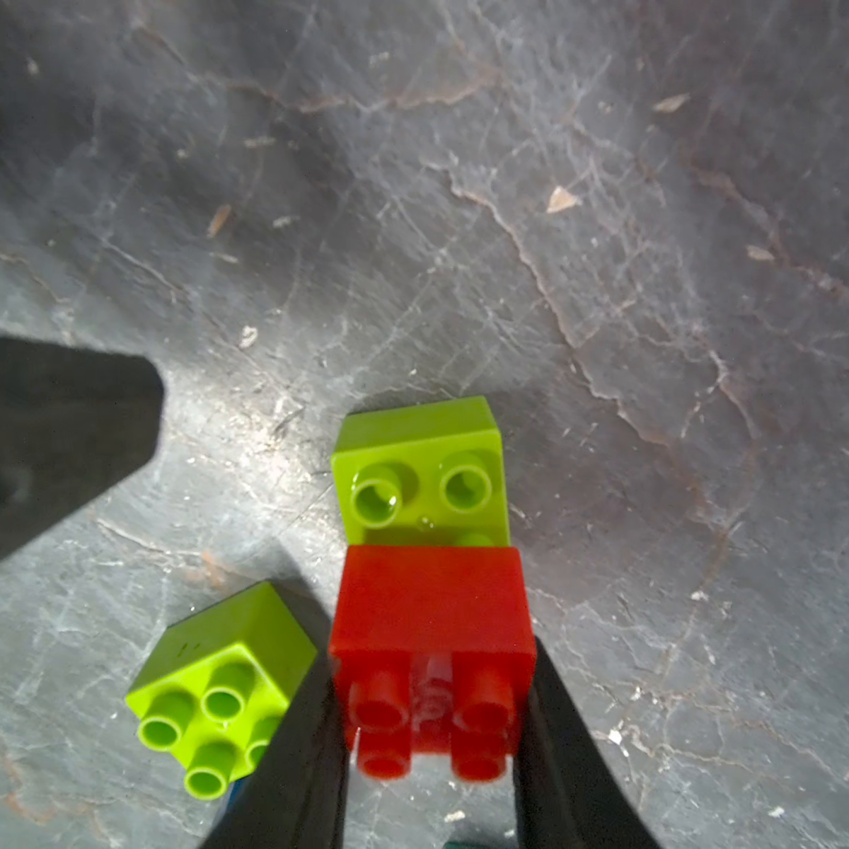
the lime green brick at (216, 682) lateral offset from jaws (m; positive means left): 0.044
